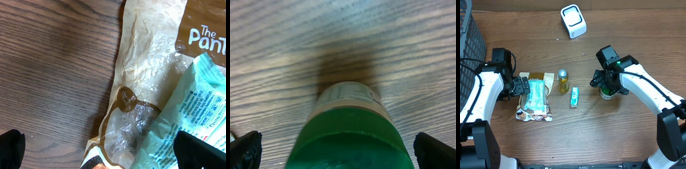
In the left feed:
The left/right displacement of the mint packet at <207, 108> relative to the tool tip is seven centimetres to the right.
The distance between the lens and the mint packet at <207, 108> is nine centimetres.
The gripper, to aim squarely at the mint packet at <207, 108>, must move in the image up.
